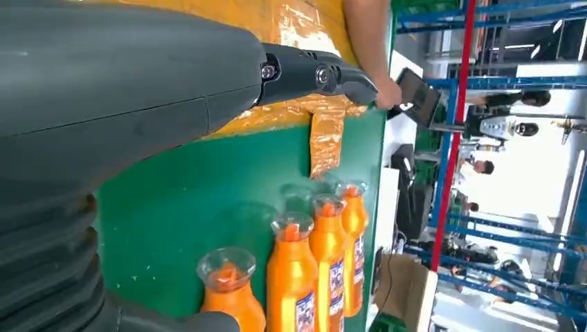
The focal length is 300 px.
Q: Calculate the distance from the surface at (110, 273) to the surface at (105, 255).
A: 0.018m
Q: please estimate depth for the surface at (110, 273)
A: 0.247m
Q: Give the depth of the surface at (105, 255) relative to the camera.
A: 0.242m
